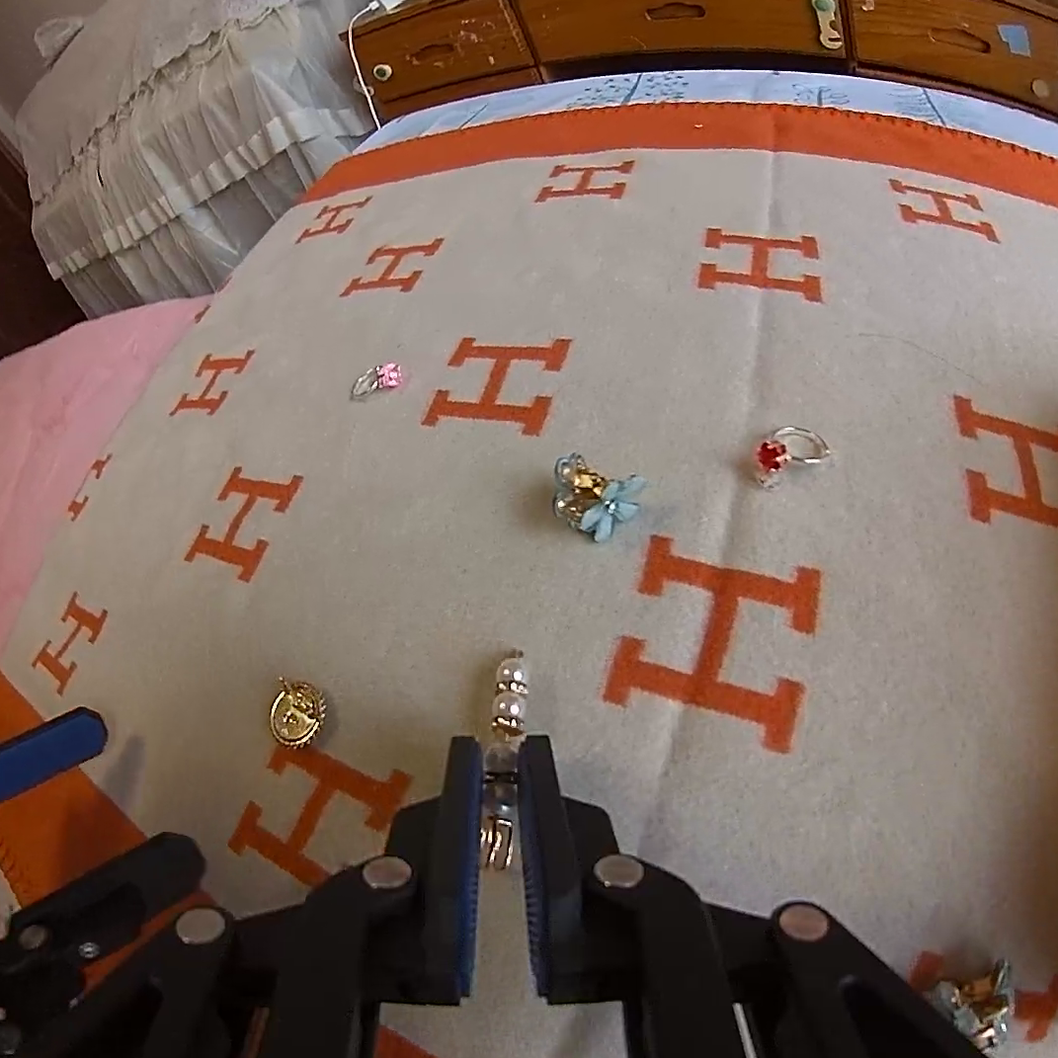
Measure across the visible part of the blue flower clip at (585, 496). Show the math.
Physical size ≈ 2.2 cm
Edge pixels: (555, 485), (633, 515)
Apparent size = √((633 − 555)² + (515 − 485)²) = 84 px
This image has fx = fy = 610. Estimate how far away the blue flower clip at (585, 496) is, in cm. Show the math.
Distance from the camera = focal length × physical size / apparent size = 610 × 2.2 / 84 = 16.0 cm
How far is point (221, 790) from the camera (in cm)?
16.6
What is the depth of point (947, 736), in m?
0.10
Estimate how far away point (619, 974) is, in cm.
6.5
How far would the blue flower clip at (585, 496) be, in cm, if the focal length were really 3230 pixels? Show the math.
Distance from the camera = focal length × physical size / apparent size = 3230 × 2.2 / 84 = 84.6 cm
